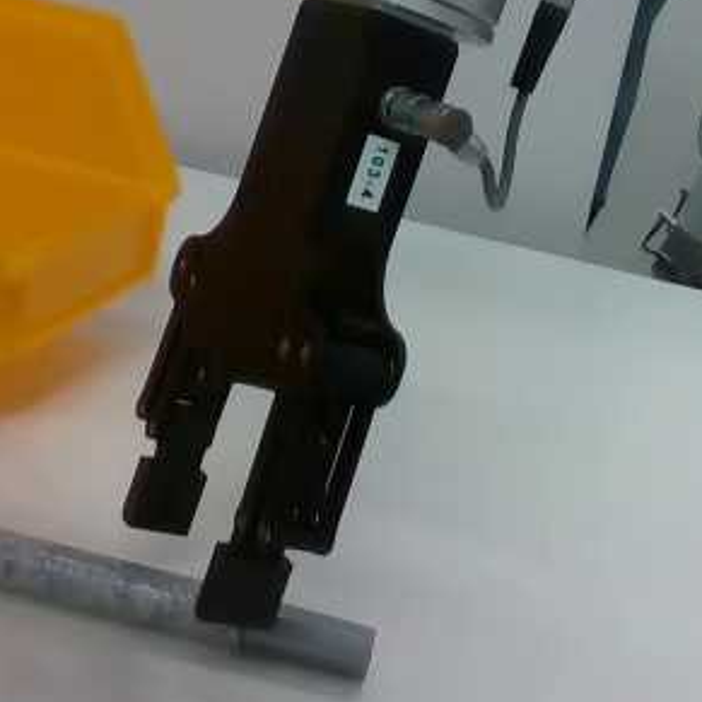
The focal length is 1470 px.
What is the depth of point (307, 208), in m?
0.322
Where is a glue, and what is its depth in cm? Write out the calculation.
Location: (56, 577)
Edges: (151, 631), (166, 573)
Apparent size = √((166 − 151)² + (631 − 573)²) = 60 px
Real size ≈ 1.5 cm
Distance from the camera = focal length × real size / apparent size = 1470 × 1.5 / 60 = 36.8 cm
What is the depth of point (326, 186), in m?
0.321
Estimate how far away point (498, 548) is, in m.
0.458
